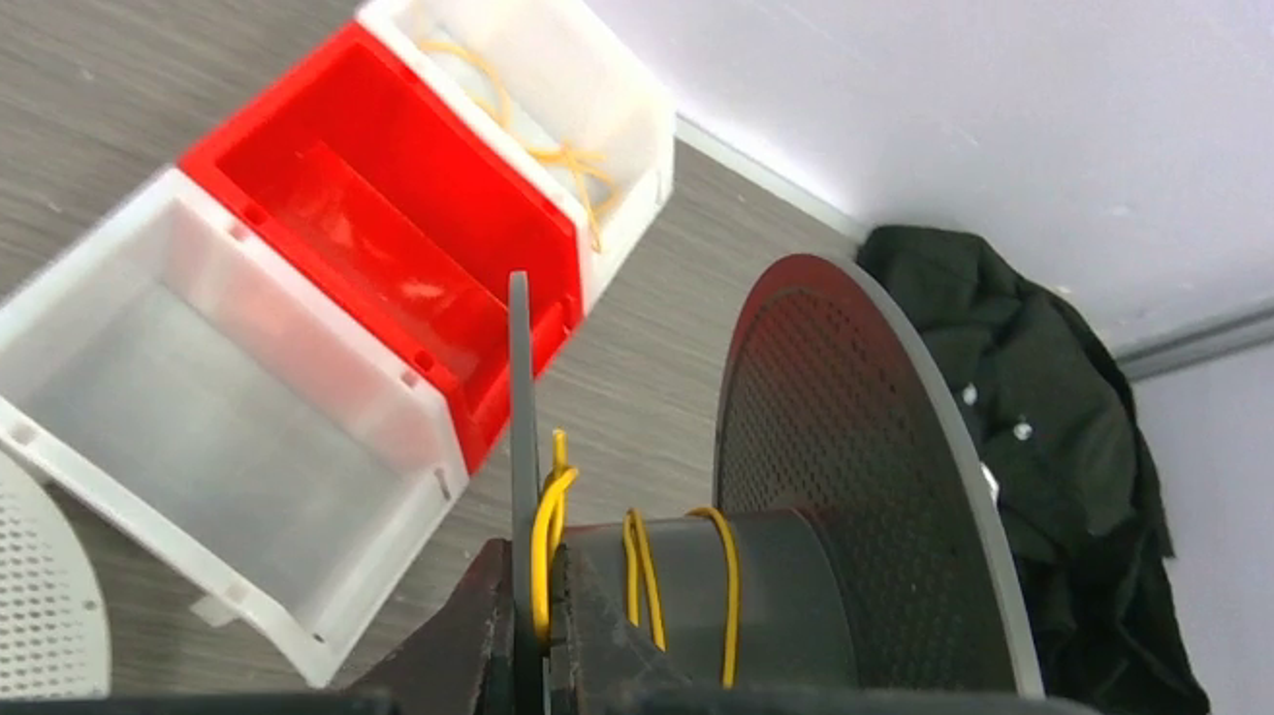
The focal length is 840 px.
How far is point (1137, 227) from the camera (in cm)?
64.0
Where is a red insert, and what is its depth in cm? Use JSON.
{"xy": [348, 165], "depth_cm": 44.7}
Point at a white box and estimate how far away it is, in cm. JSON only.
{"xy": [165, 373], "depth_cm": 38.0}
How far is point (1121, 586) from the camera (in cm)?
54.9
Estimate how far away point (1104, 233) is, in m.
0.65
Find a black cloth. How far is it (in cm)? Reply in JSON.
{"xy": [1020, 357], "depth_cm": 63.7}
